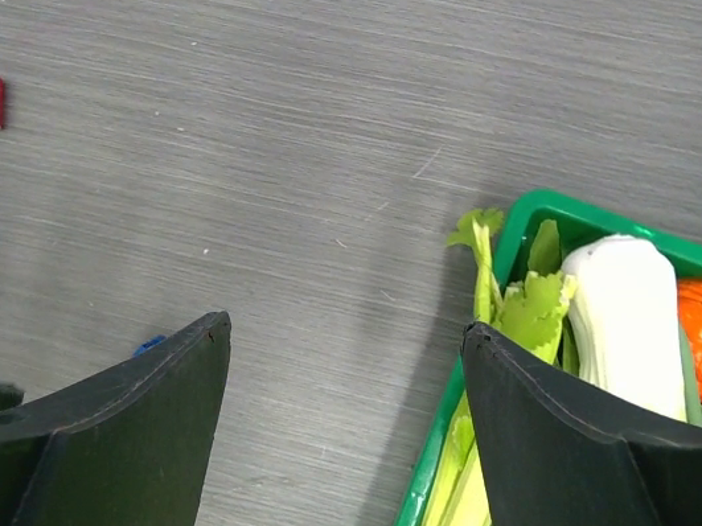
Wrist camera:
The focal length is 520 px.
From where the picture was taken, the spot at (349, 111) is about 36.7 cm away.
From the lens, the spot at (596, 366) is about 25.0 cm away.
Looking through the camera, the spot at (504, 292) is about 28.6 cm away.
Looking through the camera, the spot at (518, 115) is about 35.8 cm away.
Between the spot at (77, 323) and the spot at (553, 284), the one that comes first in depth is the spot at (553, 284).
